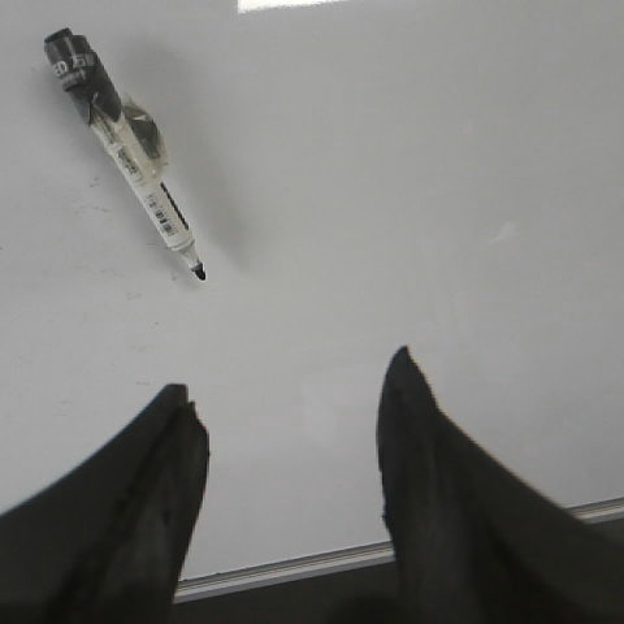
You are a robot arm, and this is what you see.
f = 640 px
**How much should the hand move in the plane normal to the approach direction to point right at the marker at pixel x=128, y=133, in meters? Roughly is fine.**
Move 0.07 meters left and 0.03 meters up.

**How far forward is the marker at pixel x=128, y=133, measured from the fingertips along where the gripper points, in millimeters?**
The marker at pixel x=128, y=133 is 211 millimeters ahead.

